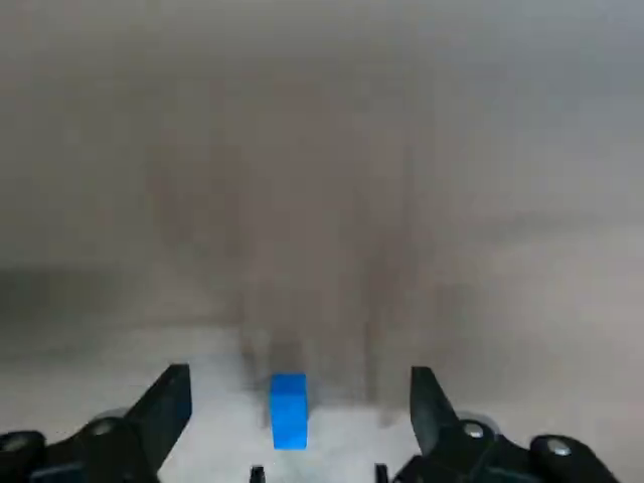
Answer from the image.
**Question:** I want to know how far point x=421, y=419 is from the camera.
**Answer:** Roughly 121 millimetres.

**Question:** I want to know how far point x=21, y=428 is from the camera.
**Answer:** Roughly 243 millimetres.

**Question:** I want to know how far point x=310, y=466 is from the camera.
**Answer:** Roughly 261 millimetres.

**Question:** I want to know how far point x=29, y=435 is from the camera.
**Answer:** Roughly 96 millimetres.

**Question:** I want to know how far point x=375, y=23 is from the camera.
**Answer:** Roughly 181 millimetres.

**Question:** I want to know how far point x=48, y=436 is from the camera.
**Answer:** Roughly 245 millimetres.

